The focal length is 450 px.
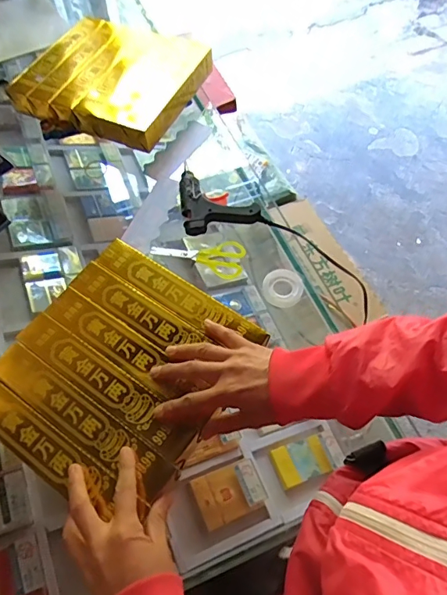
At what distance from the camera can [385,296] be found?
1.501 meters

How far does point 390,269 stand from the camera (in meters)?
1.523

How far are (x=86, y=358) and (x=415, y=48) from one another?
2139 millimetres

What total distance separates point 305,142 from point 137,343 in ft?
4.889

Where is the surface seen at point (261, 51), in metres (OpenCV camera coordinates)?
(0.177, -1.147, 2.118)

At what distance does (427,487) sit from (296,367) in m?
0.183

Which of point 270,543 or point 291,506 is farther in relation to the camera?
point 291,506

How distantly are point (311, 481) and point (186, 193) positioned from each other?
0.444 m

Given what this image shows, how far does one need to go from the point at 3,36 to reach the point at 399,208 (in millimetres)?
1334

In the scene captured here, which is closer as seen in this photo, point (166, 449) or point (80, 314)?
point (166, 449)

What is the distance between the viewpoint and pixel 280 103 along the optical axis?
7.025 ft

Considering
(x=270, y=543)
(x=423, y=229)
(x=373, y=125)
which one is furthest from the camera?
(x=373, y=125)

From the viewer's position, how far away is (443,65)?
6.399 ft

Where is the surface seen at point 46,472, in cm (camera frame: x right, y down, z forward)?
(-17.3, 17.2, 44.4)

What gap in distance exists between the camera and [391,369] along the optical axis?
1.259 feet

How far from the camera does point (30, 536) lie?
506 millimetres

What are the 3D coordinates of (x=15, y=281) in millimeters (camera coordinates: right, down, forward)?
(-317, -24, 691)

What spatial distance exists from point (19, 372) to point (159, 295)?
17.5 centimetres

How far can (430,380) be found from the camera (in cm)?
37.1

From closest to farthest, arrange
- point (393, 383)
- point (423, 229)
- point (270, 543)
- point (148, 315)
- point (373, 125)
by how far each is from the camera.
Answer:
point (393, 383) → point (270, 543) → point (148, 315) → point (423, 229) → point (373, 125)

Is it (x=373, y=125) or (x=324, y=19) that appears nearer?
(x=373, y=125)

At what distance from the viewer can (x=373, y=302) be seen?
0.824m

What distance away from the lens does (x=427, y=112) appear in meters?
1.816
